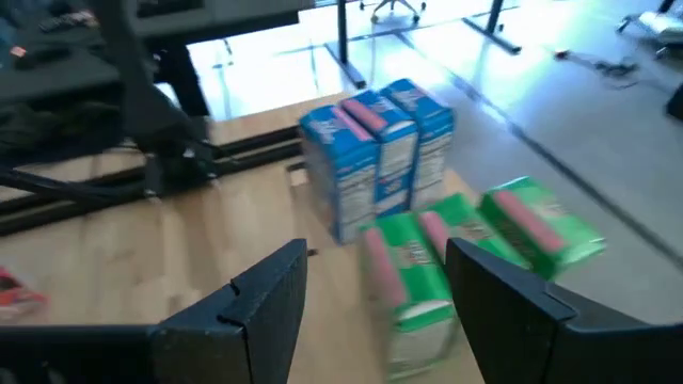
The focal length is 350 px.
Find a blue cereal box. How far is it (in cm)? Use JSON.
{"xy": [337, 144], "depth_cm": 28.7}
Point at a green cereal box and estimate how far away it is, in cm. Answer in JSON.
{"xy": [449, 219], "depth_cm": 23.0}
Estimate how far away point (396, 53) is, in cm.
285.7
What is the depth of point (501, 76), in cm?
255.4
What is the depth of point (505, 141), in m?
2.038
